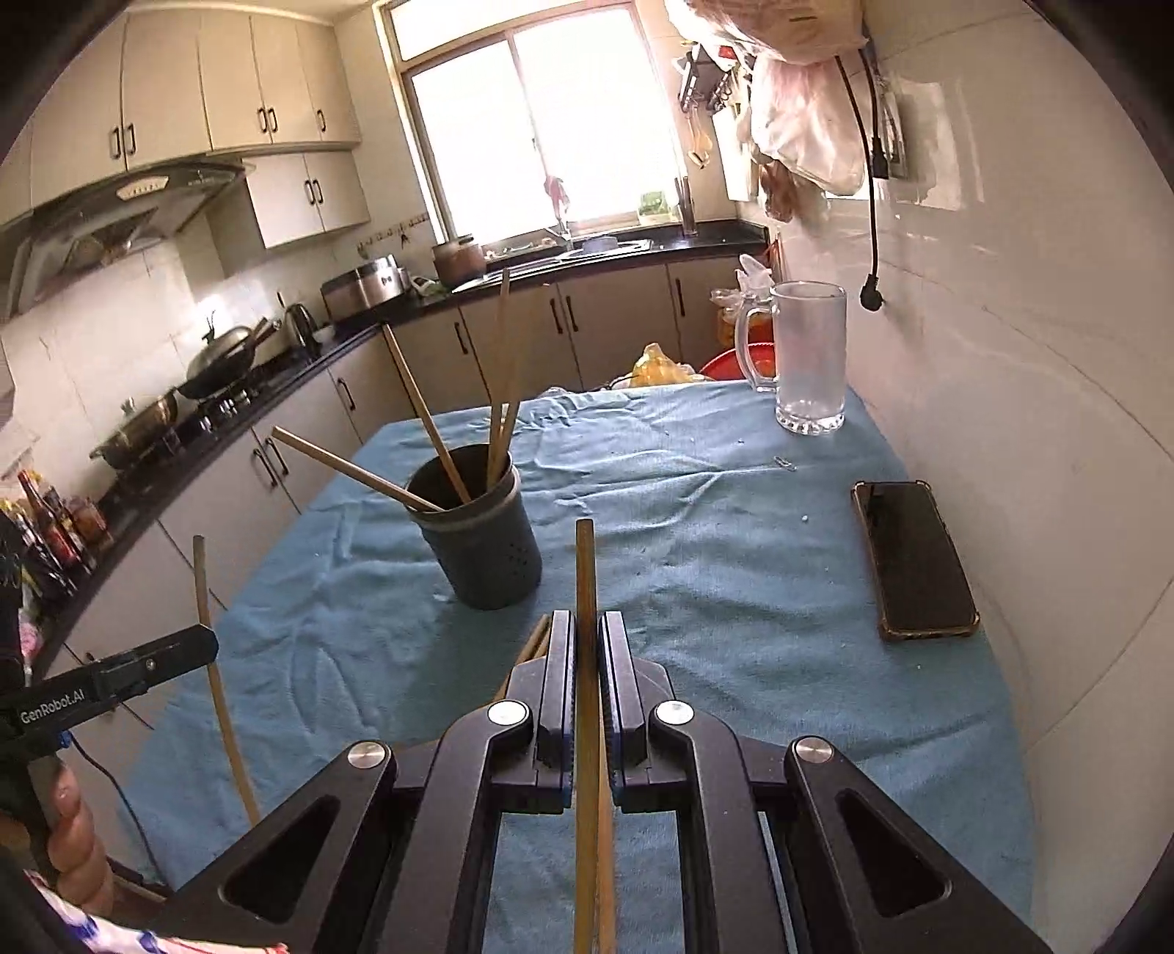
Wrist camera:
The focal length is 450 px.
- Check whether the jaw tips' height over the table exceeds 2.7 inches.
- yep
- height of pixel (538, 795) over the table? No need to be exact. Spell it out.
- seven inches
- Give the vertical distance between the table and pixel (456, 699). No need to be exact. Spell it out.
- zero inches
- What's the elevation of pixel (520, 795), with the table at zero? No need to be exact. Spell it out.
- seven inches
